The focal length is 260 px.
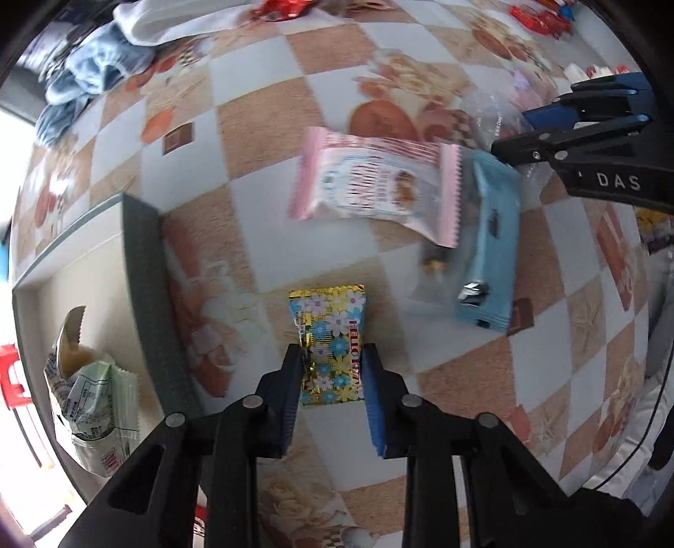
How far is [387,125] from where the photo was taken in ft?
0.42

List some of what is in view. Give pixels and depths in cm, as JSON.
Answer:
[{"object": "desk", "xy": [261, 114], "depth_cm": 12.8}, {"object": "tray", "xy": [145, 270], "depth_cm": 10.6}, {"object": "gold floral candy packet", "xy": [331, 337], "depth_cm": 11.7}]

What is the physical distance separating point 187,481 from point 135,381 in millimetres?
58

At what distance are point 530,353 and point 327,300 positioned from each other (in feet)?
0.44

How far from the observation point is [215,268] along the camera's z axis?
127 mm

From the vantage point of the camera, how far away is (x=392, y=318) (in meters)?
0.13

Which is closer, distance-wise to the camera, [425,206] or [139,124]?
[425,206]

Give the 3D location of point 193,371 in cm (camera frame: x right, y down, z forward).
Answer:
(-7.7, 4.7, 12.6)

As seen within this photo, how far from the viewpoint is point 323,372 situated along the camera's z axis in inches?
4.63

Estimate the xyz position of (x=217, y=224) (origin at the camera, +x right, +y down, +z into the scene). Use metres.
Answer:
(-0.061, -0.034, 0.127)

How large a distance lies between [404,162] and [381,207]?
0.03 meters

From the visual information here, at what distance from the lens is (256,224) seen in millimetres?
127

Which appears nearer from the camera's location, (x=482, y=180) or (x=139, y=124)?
(x=482, y=180)

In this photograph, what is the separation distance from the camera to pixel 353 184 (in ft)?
0.36

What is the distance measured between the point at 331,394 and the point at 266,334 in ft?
0.14

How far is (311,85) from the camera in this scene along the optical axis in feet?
0.42

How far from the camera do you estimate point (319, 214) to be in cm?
11.9

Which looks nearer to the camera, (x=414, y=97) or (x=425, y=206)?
(x=425, y=206)
